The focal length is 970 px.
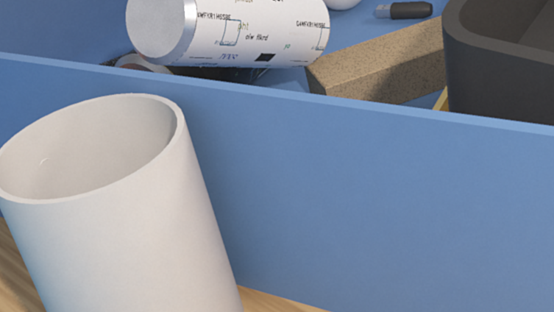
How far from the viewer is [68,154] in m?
0.467

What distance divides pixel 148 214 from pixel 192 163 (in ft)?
0.113

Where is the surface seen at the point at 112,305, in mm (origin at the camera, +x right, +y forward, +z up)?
(-70, 414, -64)

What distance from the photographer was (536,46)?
0.478 meters

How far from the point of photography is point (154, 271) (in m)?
0.412

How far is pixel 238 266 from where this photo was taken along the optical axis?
1.609ft

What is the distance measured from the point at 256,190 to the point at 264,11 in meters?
0.149

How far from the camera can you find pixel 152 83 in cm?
44.9

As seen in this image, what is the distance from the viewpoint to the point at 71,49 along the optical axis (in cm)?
79.5

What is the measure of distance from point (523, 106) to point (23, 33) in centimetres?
46.9

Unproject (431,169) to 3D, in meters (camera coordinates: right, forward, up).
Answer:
(0.060, 0.378, -0.005)

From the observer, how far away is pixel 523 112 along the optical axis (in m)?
0.401

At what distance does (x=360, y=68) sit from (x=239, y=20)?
100 mm

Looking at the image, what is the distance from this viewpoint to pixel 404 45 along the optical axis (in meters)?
0.619

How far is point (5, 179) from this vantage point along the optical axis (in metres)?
0.434

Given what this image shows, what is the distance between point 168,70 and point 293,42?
0.080 m

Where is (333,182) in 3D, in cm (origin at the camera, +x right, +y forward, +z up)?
(2.4, 41.5, -1.2)
